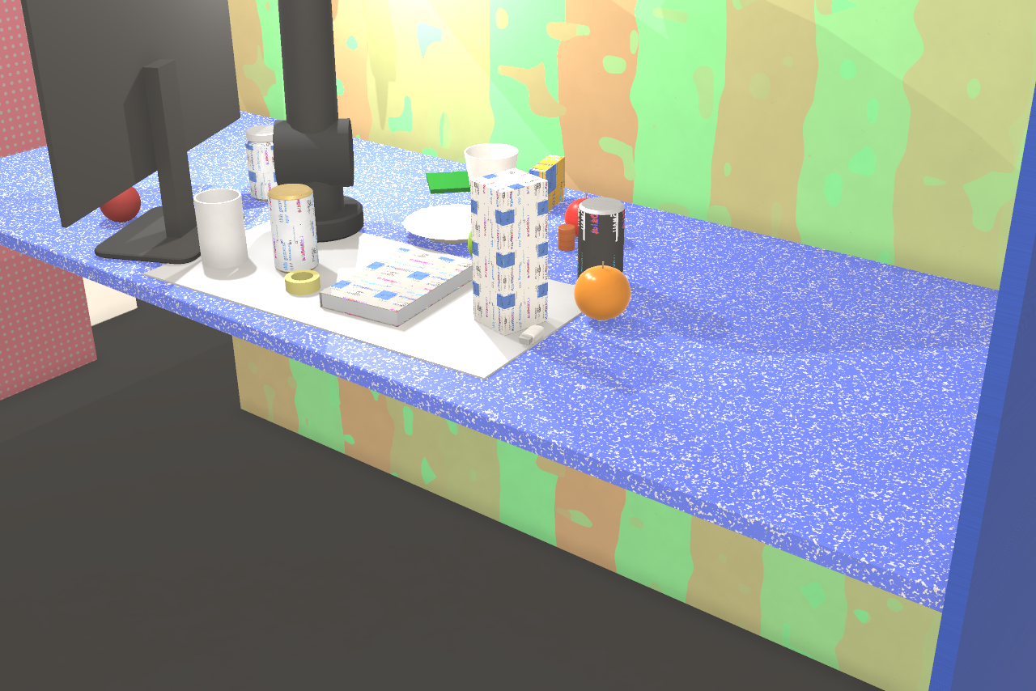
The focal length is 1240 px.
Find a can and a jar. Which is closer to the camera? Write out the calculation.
Can: pixel (600, 233), depth ≈ 174.6 cm
Jar: pixel (261, 161), depth ≈ 211.2 cm
Compare the depths: 174.6 < 211.2
Closer to the camera: can
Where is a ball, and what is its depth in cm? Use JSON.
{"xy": [122, 206], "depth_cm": 202.4}
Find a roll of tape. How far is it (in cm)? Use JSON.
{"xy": [302, 282], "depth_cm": 176.9}
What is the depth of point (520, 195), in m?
1.580
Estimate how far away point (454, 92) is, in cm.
228.5
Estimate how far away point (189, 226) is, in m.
1.985
